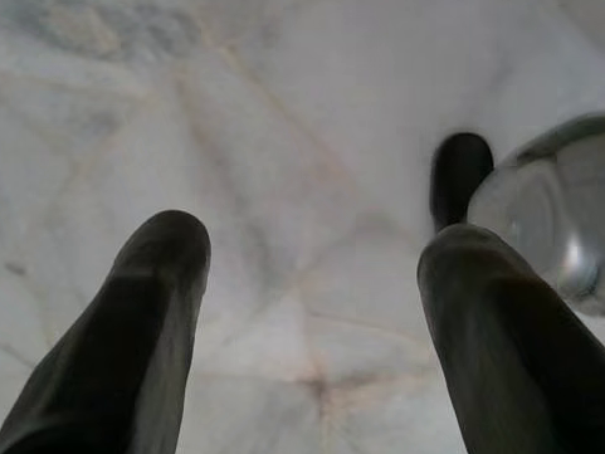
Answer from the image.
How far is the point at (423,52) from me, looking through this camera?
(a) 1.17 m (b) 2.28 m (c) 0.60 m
(c) 0.60 m
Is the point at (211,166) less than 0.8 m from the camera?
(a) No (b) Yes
(b) Yes
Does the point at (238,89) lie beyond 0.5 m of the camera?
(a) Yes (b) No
(a) Yes
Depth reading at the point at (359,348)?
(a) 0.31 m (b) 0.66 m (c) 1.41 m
(b) 0.66 m
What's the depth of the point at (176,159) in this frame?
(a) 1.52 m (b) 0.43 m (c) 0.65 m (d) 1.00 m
(c) 0.65 m
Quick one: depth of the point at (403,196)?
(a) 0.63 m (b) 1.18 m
(a) 0.63 m
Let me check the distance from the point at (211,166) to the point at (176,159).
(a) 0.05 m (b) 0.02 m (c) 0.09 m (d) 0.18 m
(a) 0.05 m
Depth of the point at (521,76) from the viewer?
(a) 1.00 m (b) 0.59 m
(b) 0.59 m
